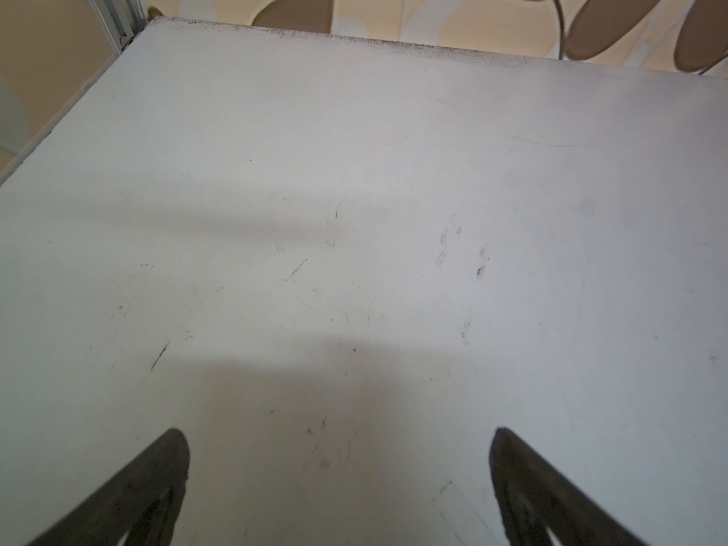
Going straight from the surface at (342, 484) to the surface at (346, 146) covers two hundred six millimetres.
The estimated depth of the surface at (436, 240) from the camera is two hundred millimetres.
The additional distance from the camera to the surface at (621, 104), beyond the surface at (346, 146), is seventy-three millimetres.
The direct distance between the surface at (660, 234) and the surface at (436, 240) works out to one hundred fifty-nine millimetres.
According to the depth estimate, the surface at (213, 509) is one hundred seventeen millimetres from the camera.
